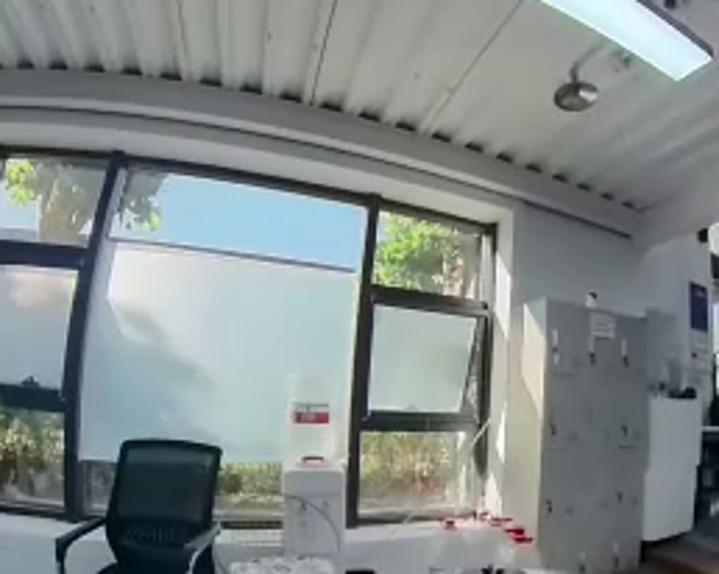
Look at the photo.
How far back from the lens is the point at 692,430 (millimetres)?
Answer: The point at 692,430 sits 2145mm from the camera.
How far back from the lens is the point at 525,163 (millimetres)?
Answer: The point at 525,163 sits 2776mm from the camera.
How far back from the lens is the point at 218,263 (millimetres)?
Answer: The point at 218,263 sits 2685mm from the camera.
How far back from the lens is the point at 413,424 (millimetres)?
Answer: The point at 413,424 sits 2645mm from the camera.
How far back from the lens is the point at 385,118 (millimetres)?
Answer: The point at 385,118 sits 2588mm from the camera.
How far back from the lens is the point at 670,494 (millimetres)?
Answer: The point at 670,494 sits 2034mm from the camera.
